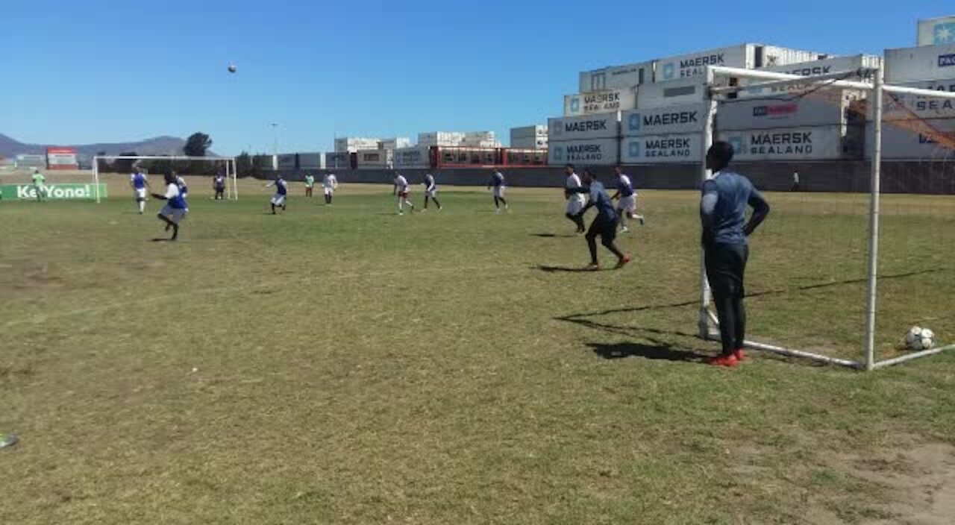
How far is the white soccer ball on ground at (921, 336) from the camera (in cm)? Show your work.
Opposite edges: (904, 338), (935, 338)
Physical size ≈ 28.1 cm
Size in pixels = 935 - 904 = 31 px
Focal length ≈ 780 px
Distance from the camera = focal length * physical size / size in pixels = 780 * 28.1 / 31 = 707.0 cm
